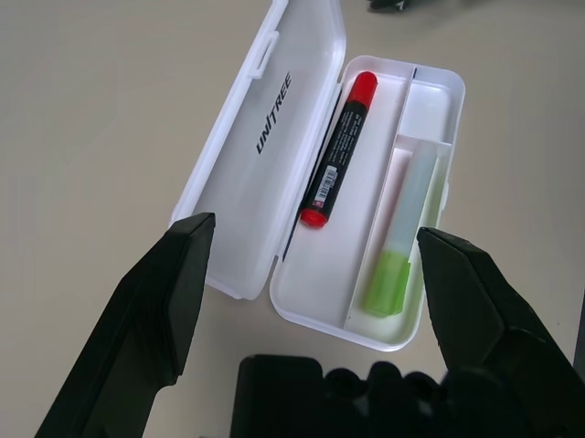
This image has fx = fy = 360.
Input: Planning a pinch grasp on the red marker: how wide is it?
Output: 1.7 centimeters
